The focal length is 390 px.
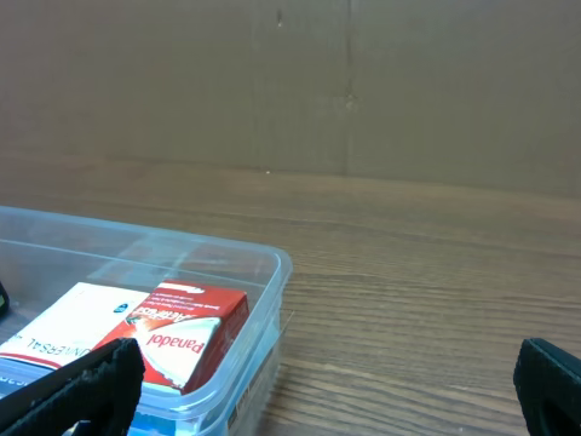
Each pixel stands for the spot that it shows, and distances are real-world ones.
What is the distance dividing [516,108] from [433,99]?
0.112 m

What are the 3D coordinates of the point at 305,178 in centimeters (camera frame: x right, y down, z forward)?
(2.5, -6.3, 63.2)

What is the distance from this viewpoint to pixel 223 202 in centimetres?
56.9

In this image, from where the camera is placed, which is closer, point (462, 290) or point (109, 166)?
point (462, 290)

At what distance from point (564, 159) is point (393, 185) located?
0.245 m

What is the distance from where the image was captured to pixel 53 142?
0.772 meters

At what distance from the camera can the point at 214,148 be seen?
682 mm

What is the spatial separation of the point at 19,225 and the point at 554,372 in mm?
398

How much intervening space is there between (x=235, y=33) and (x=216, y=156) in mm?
204

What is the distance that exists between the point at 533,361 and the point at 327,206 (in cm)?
46.9

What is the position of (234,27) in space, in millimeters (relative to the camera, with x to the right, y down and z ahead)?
(-80, -276, 573)

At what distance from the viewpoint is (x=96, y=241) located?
1.089 feet

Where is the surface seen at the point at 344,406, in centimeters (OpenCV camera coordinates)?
(3.9, 13.5, 27.9)

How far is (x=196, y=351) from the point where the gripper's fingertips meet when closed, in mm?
164

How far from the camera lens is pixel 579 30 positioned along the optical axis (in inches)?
17.84

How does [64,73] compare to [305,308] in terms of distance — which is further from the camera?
[64,73]

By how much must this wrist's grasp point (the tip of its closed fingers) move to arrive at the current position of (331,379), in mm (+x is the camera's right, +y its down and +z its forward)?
(24, 89, 205)

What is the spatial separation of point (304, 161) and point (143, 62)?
29.9cm

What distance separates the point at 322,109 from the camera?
597 mm

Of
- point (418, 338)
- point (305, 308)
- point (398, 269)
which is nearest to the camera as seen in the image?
point (418, 338)

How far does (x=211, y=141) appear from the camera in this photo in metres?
0.677

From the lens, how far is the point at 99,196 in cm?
60.6

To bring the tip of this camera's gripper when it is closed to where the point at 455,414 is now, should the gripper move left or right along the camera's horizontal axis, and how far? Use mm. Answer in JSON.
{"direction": "right", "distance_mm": 108}

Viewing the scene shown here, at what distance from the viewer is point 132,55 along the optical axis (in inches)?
25.16

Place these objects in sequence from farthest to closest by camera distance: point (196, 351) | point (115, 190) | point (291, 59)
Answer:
1. point (115, 190)
2. point (291, 59)
3. point (196, 351)

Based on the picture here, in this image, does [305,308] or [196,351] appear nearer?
[196,351]

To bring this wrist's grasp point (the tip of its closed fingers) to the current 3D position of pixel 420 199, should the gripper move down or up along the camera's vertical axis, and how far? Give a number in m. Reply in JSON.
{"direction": "up", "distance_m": 0.062}
